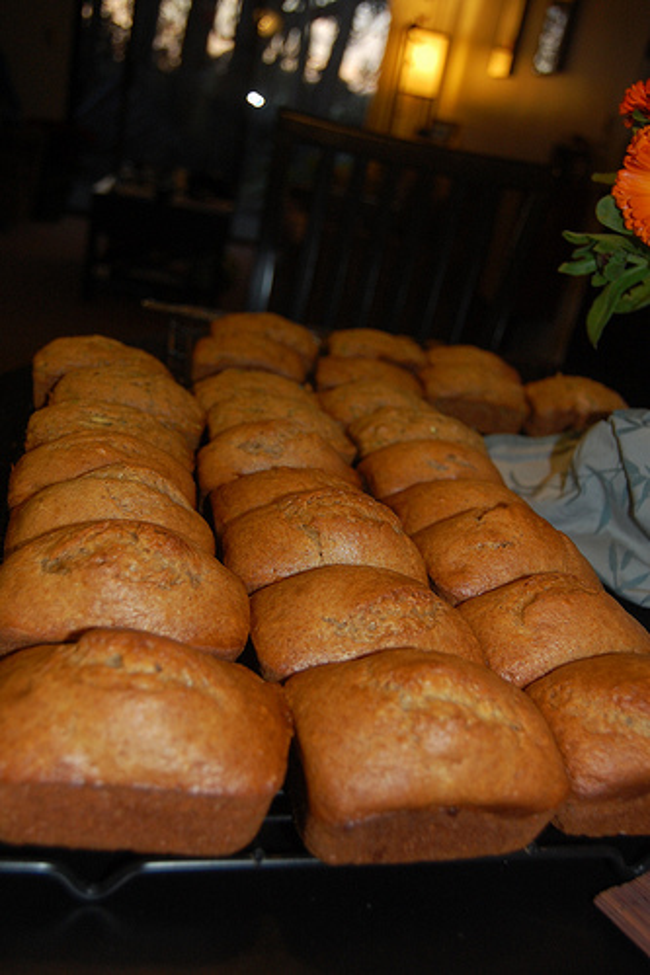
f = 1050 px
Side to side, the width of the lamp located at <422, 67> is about 0.17 metres.
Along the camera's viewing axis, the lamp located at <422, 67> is 4.02 metres out.
